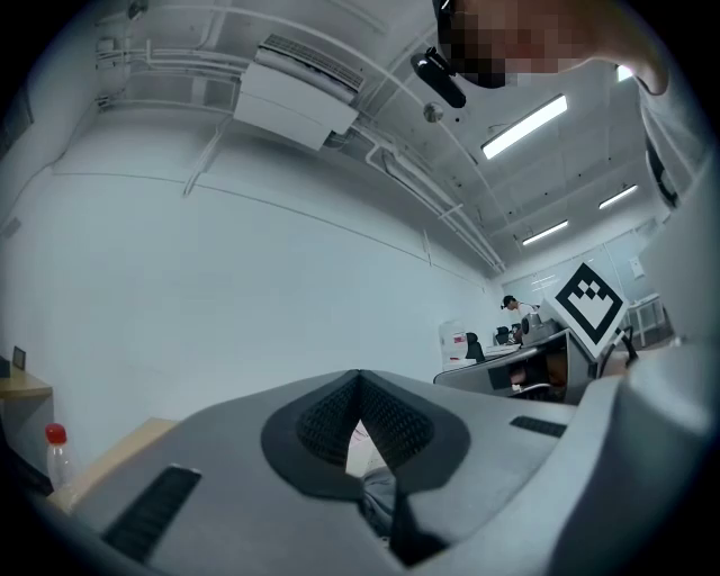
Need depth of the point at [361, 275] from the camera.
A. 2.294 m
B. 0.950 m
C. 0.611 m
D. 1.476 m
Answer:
D. 1.476 m
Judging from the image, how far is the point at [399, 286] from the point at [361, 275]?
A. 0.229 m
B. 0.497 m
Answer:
B. 0.497 m
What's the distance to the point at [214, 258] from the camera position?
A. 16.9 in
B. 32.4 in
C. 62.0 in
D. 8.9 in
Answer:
B. 32.4 in
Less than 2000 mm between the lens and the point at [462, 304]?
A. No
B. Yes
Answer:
A. No
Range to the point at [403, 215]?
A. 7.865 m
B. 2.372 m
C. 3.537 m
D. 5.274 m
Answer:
B. 2.372 m
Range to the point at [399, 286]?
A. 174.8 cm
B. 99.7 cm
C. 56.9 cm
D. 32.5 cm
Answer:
A. 174.8 cm
